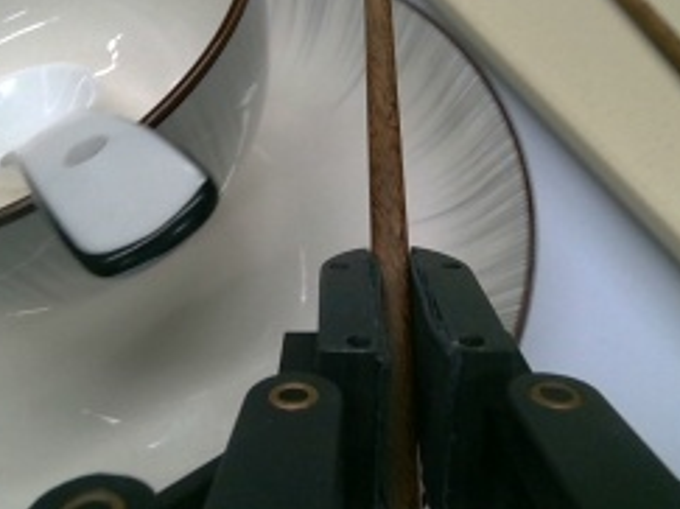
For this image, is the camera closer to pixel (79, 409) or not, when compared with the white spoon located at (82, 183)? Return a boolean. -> False
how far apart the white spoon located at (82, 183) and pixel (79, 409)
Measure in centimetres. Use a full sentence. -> The direct distance between the white spoon located at (82, 183) and pixel (79, 409) works out to 9.0 cm.
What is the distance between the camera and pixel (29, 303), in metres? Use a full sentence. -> The camera is separated from pixel (29, 303) by 0.109 m.
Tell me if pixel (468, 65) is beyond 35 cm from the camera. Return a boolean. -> False
